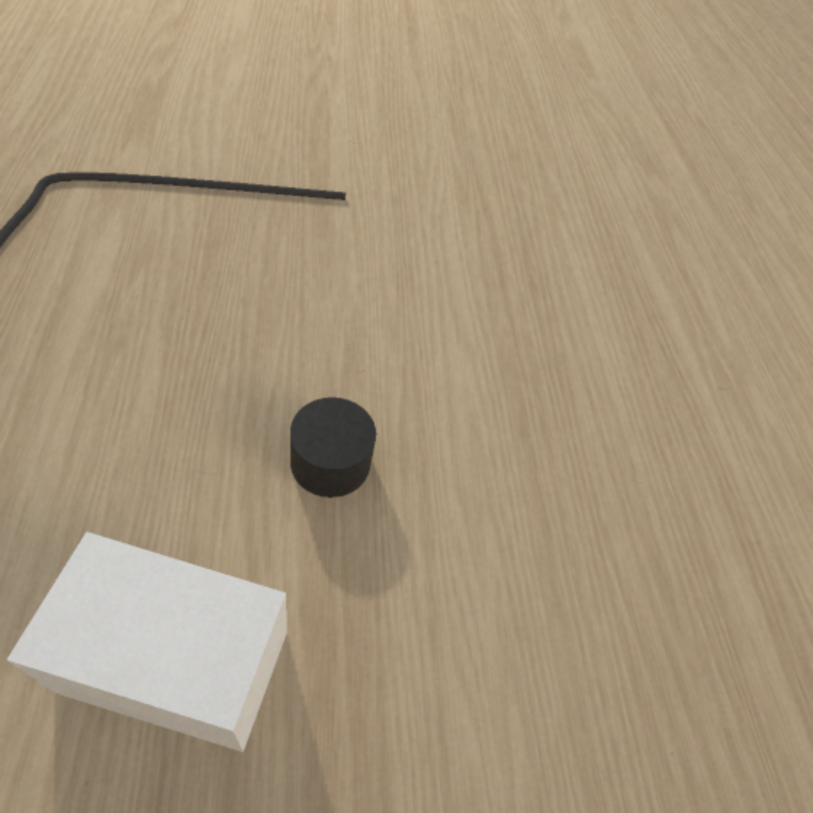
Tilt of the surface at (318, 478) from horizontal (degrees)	90°
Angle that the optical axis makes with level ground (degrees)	53°
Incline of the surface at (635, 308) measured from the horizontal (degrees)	0°
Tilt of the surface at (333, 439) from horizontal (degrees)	0°
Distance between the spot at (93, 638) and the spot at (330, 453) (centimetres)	10.6 cm
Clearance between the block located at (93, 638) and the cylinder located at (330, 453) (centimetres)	5.8 cm
